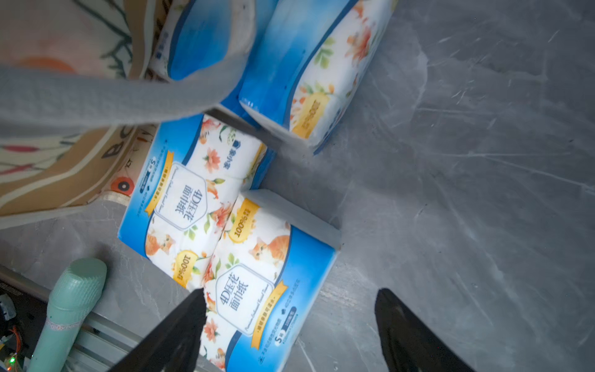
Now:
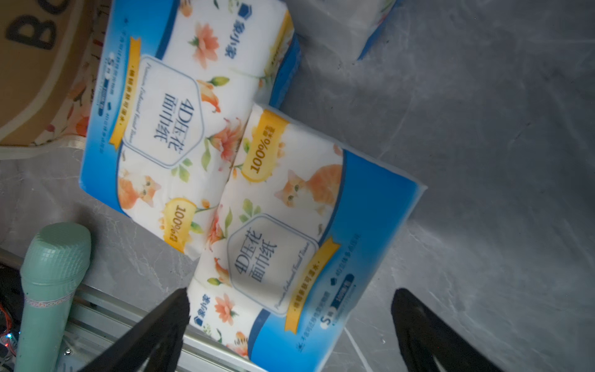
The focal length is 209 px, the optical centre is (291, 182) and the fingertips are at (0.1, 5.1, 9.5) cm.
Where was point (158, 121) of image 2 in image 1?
[179, 201]
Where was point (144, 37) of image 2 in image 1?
[176, 152]
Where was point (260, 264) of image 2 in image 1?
[237, 298]
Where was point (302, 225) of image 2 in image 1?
[264, 272]
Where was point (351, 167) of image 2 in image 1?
[295, 237]
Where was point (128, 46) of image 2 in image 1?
[165, 155]
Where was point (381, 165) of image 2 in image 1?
[314, 236]
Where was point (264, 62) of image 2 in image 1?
[246, 170]
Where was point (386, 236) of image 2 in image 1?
[315, 282]
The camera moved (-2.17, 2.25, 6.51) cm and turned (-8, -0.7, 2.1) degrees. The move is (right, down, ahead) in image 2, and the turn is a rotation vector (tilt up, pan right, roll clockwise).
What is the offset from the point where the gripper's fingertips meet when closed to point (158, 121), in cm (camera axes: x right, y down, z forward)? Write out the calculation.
Match in image 1: (179, 201)
Lens distortion: small, but non-square pixels can throw off triangulation
Depth by eye ≈ 10.6 cm
Right of the camera ≈ -6.8 cm
Down from the camera ≈ -2.9 cm
From the fingertips = (right, down, depth) - fingertips = (-6.8, -2.9, 10.6) - (0.1, 5.1, 9.5) = (-6.9, -8.0, 1.1) cm
Between the fingers? no
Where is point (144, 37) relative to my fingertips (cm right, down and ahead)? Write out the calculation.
Match in image 1: (176, 152)
Lens distortion: small
Without the rotation = (176, 152) rotated by (8, 0.7, -2.1) degrees = (174, 126)
Parallax in y = 126 - 37 = 89 px
Pixels from centre = 126 - 182 = -56 px
Depth = (focal length · move down - pixels from centre · move ahead) / parallax = (209 · 2.25 - (-56) · 6.51) / 89 = (470.25 - (-364.56)) / 89 = 834.81 / 89 = 9.4 cm
Right of the camera ≈ -6.6 cm
Down from the camera ≈ -6.1 cm
From the fingertips = (right, down, depth) - fingertips = (-6.6, -6.1, 9.4) - (0.1, 5.1, 9.5) = (-6.7, -11.2, -0.1) cm
Between the fingers? no
